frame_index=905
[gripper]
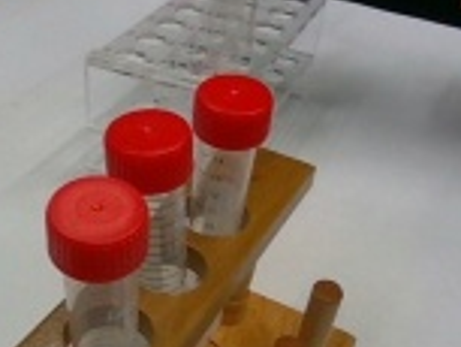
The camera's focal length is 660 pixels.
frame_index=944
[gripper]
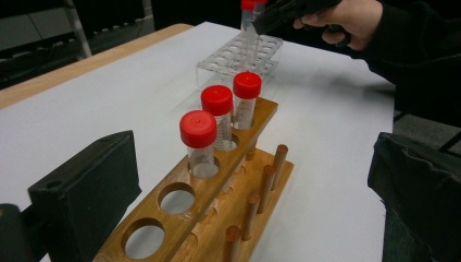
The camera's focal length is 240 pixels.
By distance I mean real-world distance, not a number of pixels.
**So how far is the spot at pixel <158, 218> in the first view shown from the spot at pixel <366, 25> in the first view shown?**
18.2 inches

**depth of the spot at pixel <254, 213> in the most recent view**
6.7 inches

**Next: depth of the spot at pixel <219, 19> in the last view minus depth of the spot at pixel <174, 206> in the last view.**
42.2 inches

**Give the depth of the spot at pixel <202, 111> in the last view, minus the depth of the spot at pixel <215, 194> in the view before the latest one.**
-1.9 inches

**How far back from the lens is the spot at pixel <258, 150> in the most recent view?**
11.1 inches

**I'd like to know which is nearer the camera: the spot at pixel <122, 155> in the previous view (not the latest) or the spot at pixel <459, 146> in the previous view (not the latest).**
The spot at pixel <122, 155> in the previous view (not the latest)

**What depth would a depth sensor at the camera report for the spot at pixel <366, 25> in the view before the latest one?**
22.9 inches

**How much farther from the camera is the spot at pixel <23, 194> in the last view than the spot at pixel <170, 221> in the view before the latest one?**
3.0 inches

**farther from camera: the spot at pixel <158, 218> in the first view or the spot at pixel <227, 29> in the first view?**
The spot at pixel <227, 29> in the first view

